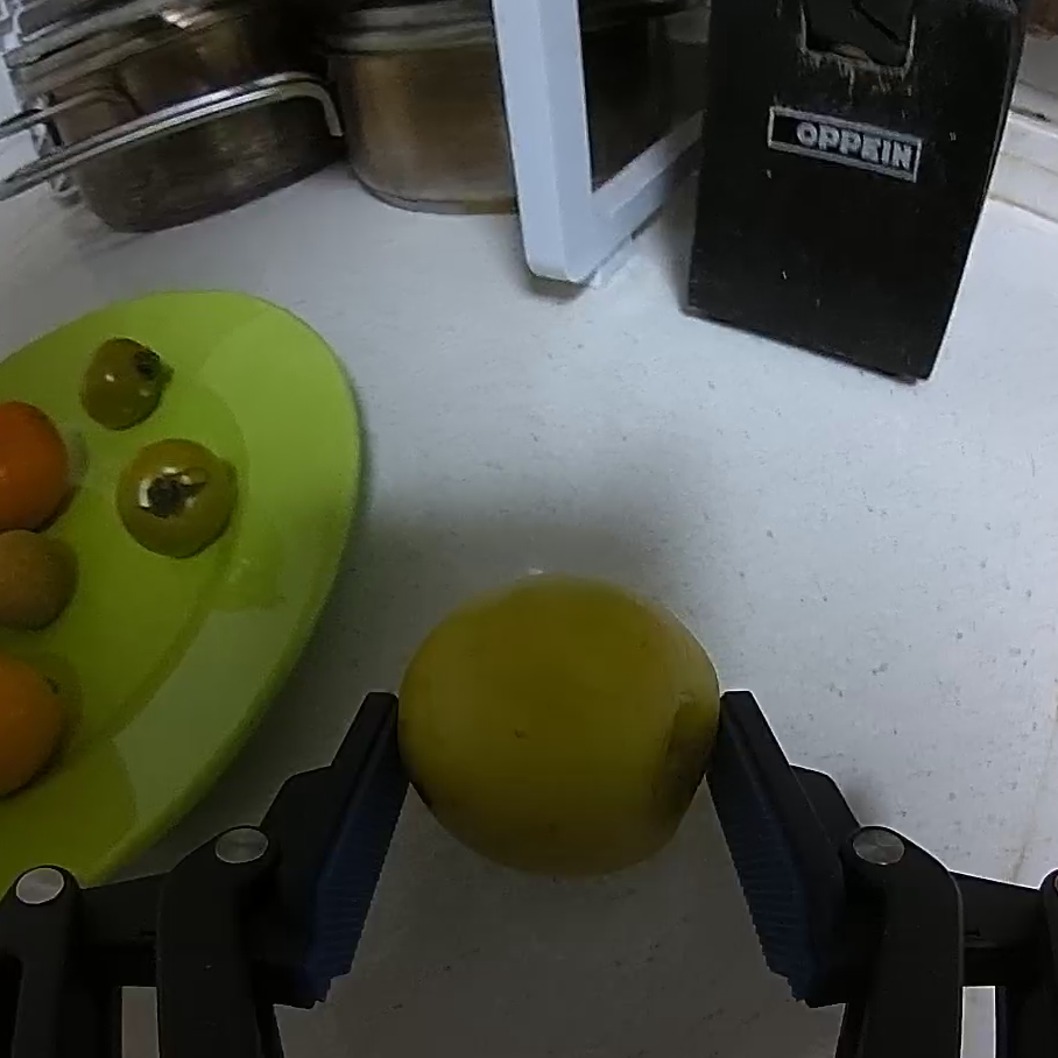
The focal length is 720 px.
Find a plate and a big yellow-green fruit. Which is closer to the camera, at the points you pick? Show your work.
Plate: at (175, 656), depth ≈ 14.9 cm
Big yellow-green fruit: at (557, 709), depth ≈ 9.2 cm
Compare the depths: 9.2 < 14.9
Closer: big yellow-green fruit
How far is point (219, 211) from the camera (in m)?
0.318
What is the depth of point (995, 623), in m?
0.147
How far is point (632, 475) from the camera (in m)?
0.185
